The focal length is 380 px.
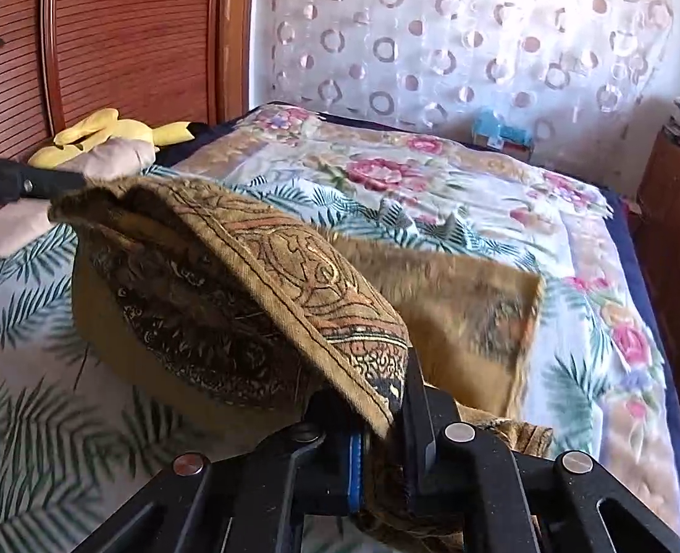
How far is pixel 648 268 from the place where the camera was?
1.373m

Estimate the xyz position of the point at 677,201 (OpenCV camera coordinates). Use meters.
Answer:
(1.474, -0.326, 1.181)

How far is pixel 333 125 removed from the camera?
1.432 metres

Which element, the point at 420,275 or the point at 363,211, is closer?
the point at 420,275

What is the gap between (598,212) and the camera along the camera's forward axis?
105.7 cm

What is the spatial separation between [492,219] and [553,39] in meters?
1.248

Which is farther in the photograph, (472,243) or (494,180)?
(494,180)

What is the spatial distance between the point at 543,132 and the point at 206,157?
1.615 m

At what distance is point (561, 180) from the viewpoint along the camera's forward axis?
1.202m

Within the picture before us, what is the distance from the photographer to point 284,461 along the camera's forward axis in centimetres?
7.3

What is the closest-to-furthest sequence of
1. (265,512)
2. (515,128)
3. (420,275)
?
(265,512) < (420,275) < (515,128)

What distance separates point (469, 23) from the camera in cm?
153.0

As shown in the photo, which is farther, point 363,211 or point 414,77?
point 414,77

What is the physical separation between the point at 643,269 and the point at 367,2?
1950 mm

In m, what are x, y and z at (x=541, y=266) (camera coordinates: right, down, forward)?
(0.464, -0.021, 0.802)

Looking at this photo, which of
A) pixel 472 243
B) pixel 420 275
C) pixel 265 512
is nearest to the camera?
pixel 265 512

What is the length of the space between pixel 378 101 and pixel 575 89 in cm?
106.3

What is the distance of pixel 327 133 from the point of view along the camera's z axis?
1.368 m

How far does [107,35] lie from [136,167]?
705 mm

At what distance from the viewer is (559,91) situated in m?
1.529

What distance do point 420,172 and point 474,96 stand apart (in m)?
0.949

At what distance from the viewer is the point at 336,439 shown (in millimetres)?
84

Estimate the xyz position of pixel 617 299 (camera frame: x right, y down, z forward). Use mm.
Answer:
(639, 61, 724)
